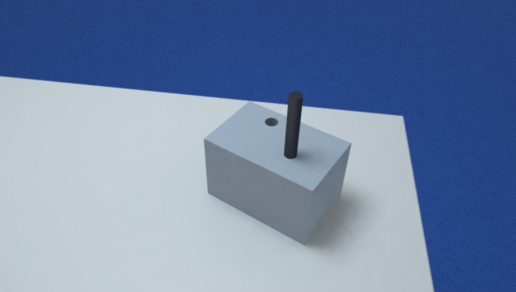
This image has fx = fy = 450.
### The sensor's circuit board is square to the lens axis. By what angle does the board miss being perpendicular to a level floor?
41 degrees.

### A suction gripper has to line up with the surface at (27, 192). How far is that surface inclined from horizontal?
0 degrees.

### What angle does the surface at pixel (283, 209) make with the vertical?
0 degrees.

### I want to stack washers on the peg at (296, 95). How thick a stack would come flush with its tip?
7 cm.

